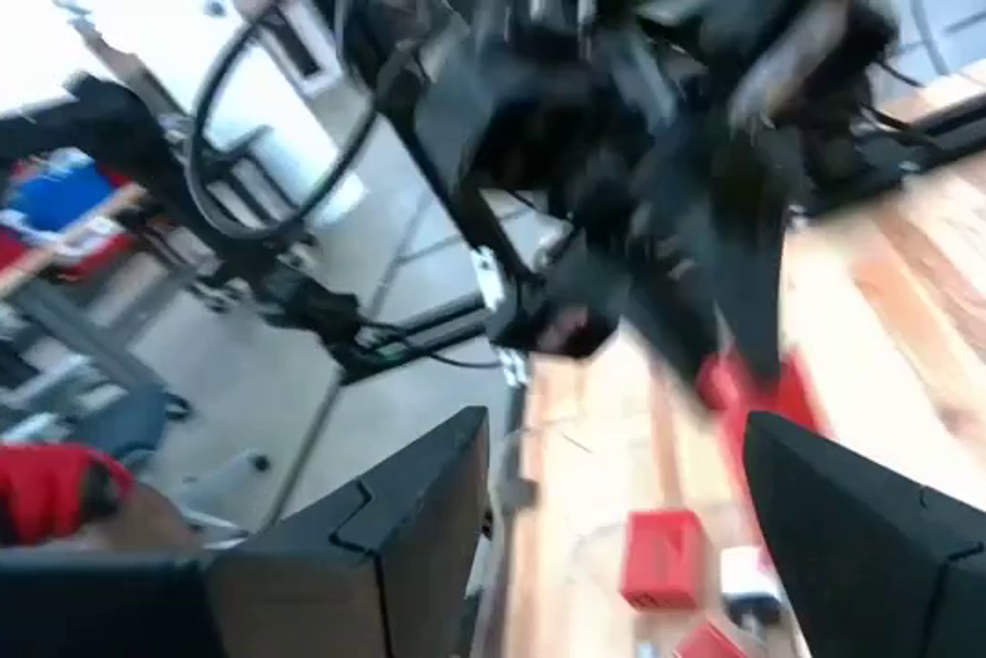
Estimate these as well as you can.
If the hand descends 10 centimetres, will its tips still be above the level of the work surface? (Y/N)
Y

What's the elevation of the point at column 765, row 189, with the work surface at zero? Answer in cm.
It's 26.6 centimetres up.

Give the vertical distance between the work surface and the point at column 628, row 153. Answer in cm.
It's 28.9 centimetres up.

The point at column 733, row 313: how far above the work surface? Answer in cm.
Its height is 25.5 centimetres.

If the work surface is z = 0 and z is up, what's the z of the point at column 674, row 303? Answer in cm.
Its height is 25.0 centimetres.

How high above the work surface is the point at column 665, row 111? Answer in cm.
Its height is 29.8 centimetres.

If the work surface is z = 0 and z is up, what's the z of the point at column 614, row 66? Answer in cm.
It's 31.3 centimetres up.

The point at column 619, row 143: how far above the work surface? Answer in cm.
It's 29.2 centimetres up.

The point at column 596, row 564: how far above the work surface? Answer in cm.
Its height is 0.0 centimetres.

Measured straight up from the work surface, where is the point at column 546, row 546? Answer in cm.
It's 0.0 centimetres up.

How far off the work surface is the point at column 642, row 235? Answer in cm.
It's 26.5 centimetres up.

